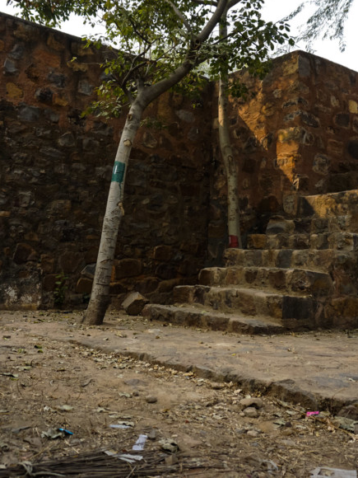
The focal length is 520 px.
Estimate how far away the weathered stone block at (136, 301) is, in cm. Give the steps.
Endpoints: (141, 293), (127, 314)
Real size ≈ 21.5 cm
Size in the image = √((141 - 127)² + (314 - 293)²) = 25 px
Distance from the camera = focal length · real size / size in the image = 520 · 21.5 / 25 = 447.2 cm
